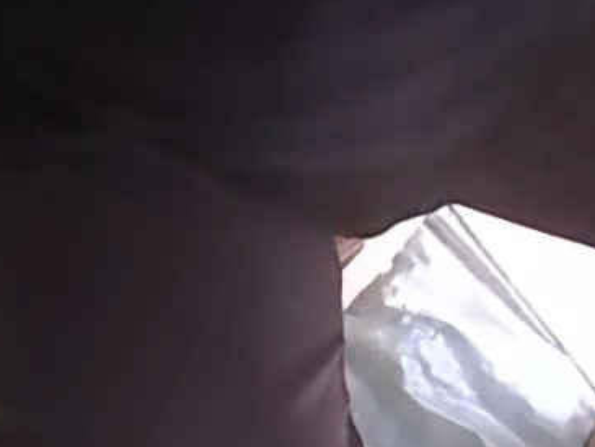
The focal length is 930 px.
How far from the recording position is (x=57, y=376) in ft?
1.037

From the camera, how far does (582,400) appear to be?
2.477 ft

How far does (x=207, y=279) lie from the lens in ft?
1.081

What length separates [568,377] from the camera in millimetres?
761

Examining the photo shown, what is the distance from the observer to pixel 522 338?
772 millimetres

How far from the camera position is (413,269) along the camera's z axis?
2.549ft

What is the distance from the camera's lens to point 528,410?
74.0cm

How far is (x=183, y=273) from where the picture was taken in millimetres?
330
